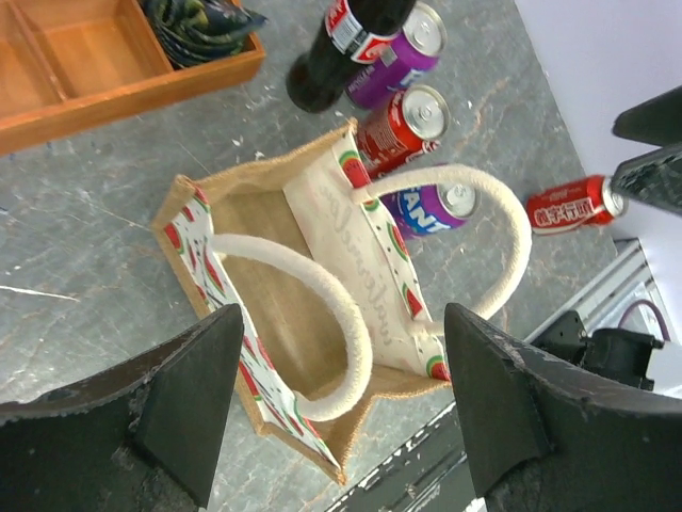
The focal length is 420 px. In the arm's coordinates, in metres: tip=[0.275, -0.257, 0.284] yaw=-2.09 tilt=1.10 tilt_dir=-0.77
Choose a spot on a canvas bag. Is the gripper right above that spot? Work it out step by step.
Canvas bag: at (304, 200)
Going straight down, the gripper lands at: (216, 319)
Offset right in the image ≈ 0.066 m
Offset up in the image ≈ 0.109 m
Image right, in the arm's axes = (cos(yaw), sin(yaw)) = (cos(-2.09), sin(-2.09)) = (-0.496, -0.868)
Image up, in the arm's axes = (-sin(yaw), cos(yaw)) = (0.868, -0.496)
Move = offset right · image right + offset up · image up = 0.066 · (-0.496, -0.868) + 0.109 · (0.868, -0.496) = (0.062, -0.111) m
New position = tip + move = (0.275, -0.257) + (0.062, -0.111) = (0.337, -0.368) m
Distance to move = √(0.062² + (-0.111)²) = 0.127 m
Lined up (within 0.02 m)? 0.127 ≥ 0.02, so no
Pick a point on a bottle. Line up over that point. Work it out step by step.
Bottle: at (358, 29)
Going straight down, the gripper lands at: (216, 319)
Offset right in the image ≈ 0.074 m
Offset up in the image ≈ 0.225 m
Image right, in the arm's axes = (cos(yaw), sin(yaw)) = (cos(-2.09), sin(-2.09)) = (-0.496, -0.868)
Image up, in the arm's axes = (-sin(yaw), cos(yaw)) = (0.868, -0.496)
Move = offset right · image right + offset up · image up = 0.074 · (-0.496, -0.868) + 0.225 · (0.868, -0.496) = (0.159, -0.176) m
New position = tip + move = (0.275, -0.257) + (0.159, -0.176) = (0.434, -0.433) m
Distance to move = √(0.159² + (-0.176)²) = 0.237 m
Lined up before moving (within 0.02 m)? 0.237 ≥ 0.02, so no
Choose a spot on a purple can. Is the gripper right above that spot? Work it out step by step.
Purple can: at (412, 52)
Going straight down, the gripper lands at: (216, 319)
Offset right in the image ≈ 0.148 m
Offset up in the image ≈ 0.246 m
Image right, in the arm's axes = (cos(yaw), sin(yaw)) = (cos(-2.09), sin(-2.09)) = (-0.496, -0.868)
Image up, in the arm's axes = (-sin(yaw), cos(yaw)) = (0.868, -0.496)
Move = offset right · image right + offset up · image up = 0.148 · (-0.496, -0.868) + 0.246 · (0.868, -0.496) = (0.140, -0.250) m
New position = tip + move = (0.275, -0.257) + (0.140, -0.250) = (0.415, -0.507) m
Distance to move = √(0.140² + (-0.250)²) = 0.287 m
Lined up (within 0.02 m)? 0.287 ≥ 0.02, so no
